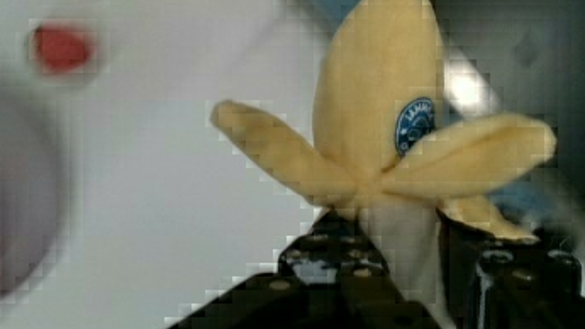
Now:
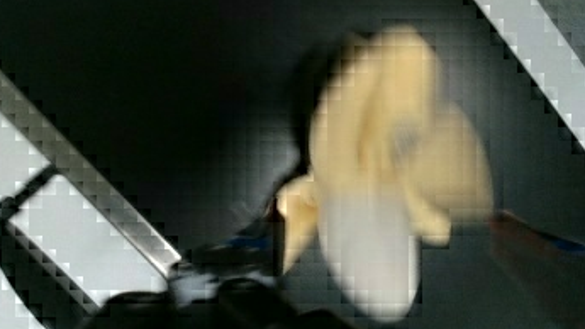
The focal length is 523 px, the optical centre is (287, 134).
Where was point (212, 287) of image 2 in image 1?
on the gripper
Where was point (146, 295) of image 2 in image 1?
on the gripper
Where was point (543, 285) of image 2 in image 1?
on the gripper
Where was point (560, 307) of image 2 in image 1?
on the gripper
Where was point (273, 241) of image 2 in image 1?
on the gripper
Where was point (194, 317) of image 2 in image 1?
on the gripper
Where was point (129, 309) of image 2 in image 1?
on the gripper
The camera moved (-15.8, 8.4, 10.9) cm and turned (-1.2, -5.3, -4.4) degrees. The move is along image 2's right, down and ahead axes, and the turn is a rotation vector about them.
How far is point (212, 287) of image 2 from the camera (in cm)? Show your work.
Same point in image 1: it moves with the camera, so can't triangulate
Estimated depth ~ 10.8 cm
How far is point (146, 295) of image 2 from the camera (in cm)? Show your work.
Same point in image 1: it moves with the camera, so can't triangulate
Estimated depth ~ 10.3 cm
